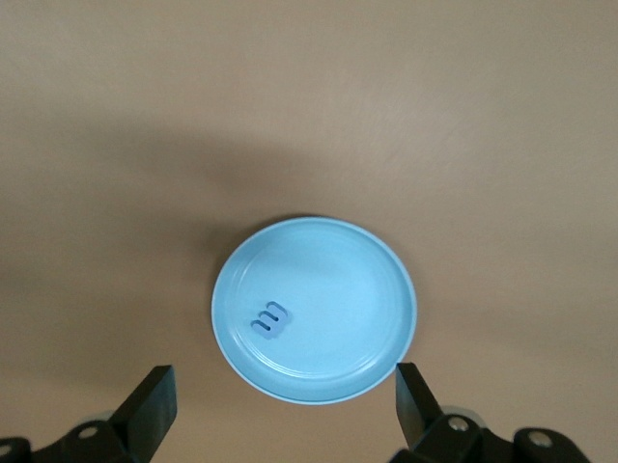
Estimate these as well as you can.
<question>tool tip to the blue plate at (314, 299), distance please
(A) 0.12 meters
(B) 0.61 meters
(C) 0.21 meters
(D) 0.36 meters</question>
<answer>C</answer>
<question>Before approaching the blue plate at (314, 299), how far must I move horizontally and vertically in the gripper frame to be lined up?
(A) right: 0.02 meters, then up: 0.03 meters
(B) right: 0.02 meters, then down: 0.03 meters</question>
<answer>B</answer>
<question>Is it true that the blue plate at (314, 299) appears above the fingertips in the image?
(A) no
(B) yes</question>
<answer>B</answer>
